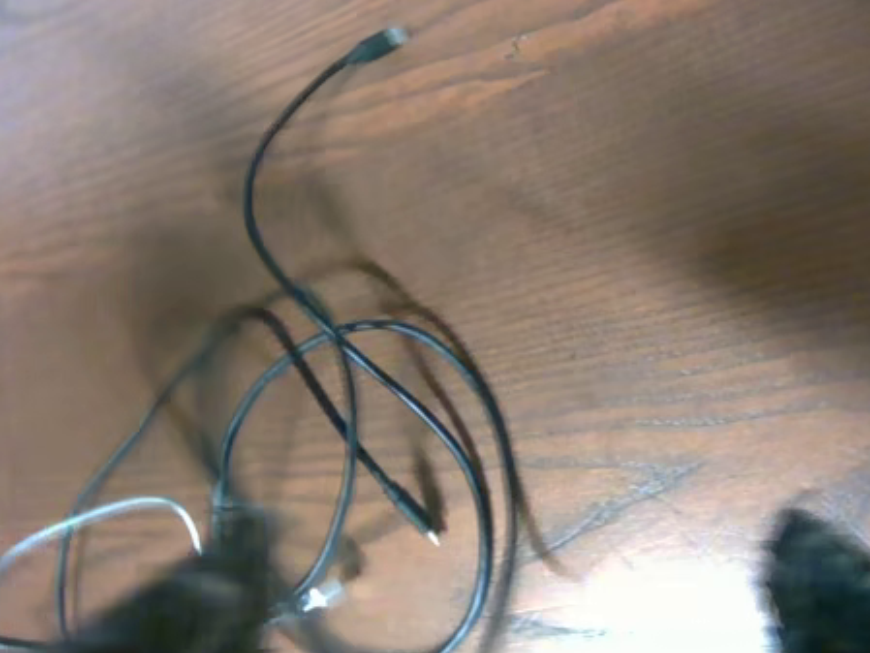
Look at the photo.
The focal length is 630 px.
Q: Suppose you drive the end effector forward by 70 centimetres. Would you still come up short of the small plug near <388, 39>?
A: no
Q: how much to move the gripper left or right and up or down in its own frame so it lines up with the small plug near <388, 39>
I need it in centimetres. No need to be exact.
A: 6 centimetres left; 8 centimetres up
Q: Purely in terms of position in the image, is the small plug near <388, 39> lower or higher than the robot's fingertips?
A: higher
